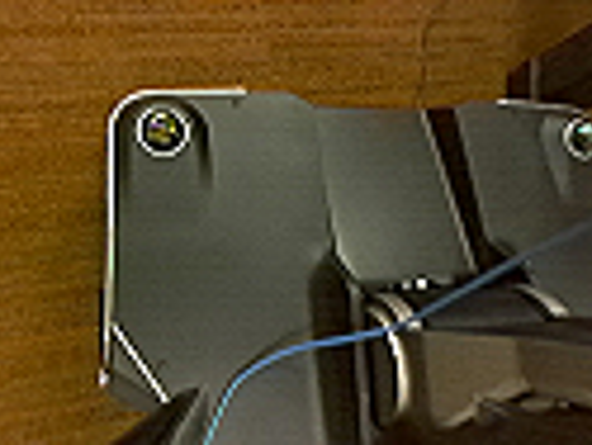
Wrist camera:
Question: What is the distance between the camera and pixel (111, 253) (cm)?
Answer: 40.2

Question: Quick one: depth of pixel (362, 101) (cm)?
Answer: 83.9

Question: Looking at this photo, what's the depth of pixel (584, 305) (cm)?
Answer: 57.2

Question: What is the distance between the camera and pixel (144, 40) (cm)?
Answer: 72.7

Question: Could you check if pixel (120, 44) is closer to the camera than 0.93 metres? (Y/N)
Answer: Y

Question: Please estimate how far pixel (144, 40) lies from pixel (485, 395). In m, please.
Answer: 0.720

